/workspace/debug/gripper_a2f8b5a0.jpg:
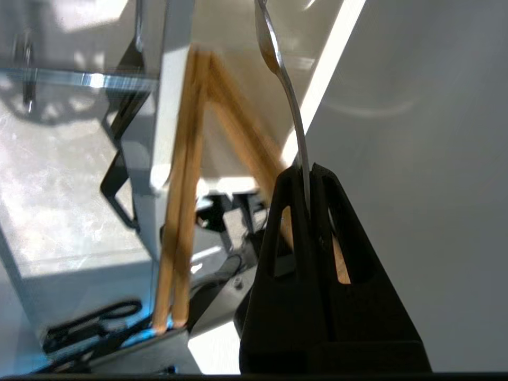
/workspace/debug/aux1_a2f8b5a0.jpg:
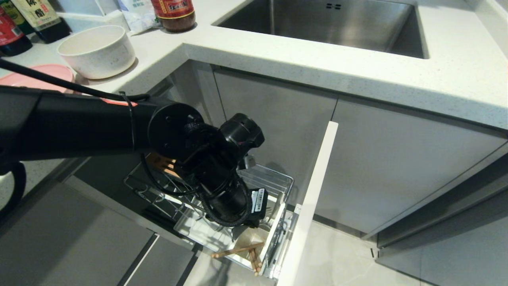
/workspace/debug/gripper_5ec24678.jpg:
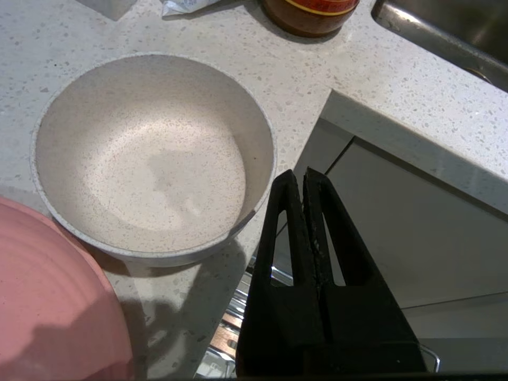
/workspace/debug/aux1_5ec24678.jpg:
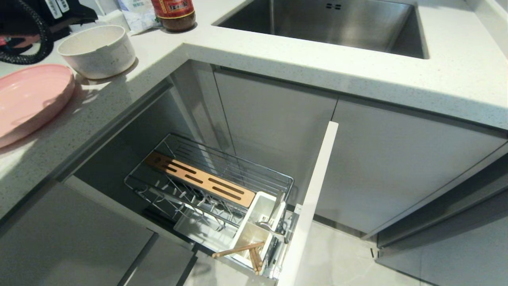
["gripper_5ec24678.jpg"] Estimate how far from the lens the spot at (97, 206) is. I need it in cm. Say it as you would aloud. twenty-one centimetres
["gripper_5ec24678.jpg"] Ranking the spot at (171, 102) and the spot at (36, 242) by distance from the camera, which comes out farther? the spot at (171, 102)
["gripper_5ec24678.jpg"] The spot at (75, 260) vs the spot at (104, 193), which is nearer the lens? the spot at (75, 260)
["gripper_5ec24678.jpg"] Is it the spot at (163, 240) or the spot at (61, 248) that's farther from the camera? the spot at (163, 240)
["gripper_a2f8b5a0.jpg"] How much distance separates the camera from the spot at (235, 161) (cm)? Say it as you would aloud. twenty-one centimetres
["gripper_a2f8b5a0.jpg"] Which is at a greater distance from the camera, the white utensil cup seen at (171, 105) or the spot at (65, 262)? the spot at (65, 262)
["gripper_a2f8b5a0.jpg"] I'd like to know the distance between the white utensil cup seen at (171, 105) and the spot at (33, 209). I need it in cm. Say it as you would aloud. ninety-eight centimetres
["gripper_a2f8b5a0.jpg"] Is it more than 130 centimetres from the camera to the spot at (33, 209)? no
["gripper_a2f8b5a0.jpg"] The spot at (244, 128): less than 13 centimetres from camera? no
